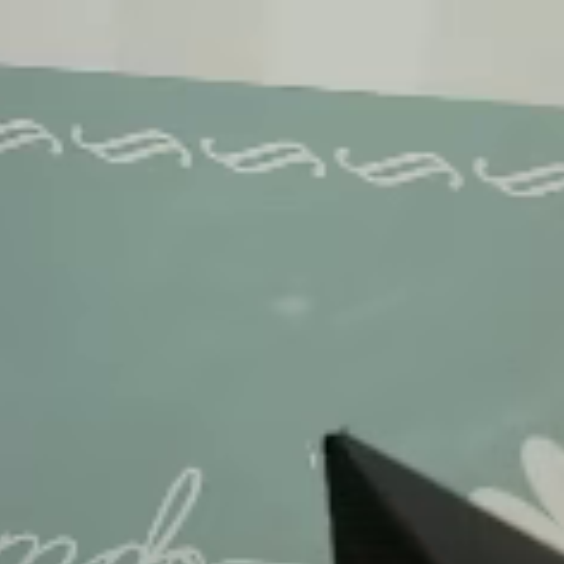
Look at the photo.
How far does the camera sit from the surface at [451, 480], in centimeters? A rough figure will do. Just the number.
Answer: 32
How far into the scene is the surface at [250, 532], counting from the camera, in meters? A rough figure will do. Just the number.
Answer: 0.33
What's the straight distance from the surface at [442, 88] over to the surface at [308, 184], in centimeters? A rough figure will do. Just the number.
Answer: 4
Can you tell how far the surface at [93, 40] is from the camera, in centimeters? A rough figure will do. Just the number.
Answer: 29
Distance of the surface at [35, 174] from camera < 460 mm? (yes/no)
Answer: Yes
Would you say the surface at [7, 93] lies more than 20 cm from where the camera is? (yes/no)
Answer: Yes
